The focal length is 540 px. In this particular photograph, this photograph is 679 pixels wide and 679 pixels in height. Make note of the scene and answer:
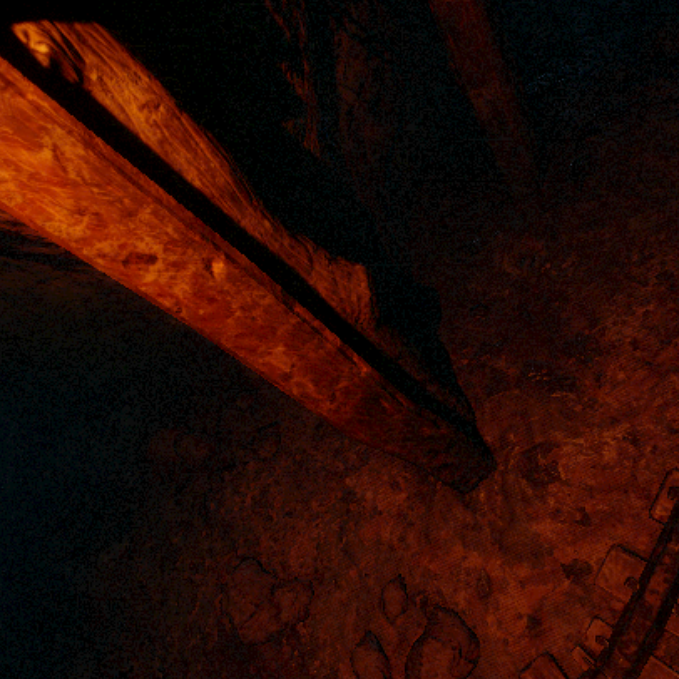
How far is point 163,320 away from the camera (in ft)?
13.2

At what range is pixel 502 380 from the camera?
2882 mm

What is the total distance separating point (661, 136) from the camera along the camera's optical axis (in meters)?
2.93

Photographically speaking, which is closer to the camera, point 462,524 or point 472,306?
point 462,524

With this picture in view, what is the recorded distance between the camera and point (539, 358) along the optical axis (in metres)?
2.89

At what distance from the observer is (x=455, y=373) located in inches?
120

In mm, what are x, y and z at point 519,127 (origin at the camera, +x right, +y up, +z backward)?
(1017, 1181, -2969)

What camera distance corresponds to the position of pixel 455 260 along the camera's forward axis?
358 cm

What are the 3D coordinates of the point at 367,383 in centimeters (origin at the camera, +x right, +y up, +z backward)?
(10, -14, -170)

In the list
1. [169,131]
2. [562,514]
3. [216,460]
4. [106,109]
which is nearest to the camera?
[106,109]

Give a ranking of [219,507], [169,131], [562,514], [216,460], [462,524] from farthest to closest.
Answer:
[216,460] > [219,507] > [462,524] > [562,514] > [169,131]

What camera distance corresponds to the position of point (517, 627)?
236cm

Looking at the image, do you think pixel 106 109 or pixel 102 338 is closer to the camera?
pixel 106 109

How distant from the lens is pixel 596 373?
2686 mm

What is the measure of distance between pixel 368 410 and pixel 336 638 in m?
1.67

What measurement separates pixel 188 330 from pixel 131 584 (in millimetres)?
1795

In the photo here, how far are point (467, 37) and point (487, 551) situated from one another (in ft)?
8.27

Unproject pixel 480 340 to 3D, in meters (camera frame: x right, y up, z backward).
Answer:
(0.85, -0.01, -3.13)

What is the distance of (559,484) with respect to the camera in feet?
8.22

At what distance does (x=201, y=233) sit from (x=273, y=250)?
0.36 m

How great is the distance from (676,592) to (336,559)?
1.69 metres

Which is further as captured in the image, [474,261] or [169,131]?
[474,261]

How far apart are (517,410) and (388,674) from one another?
1.47 m
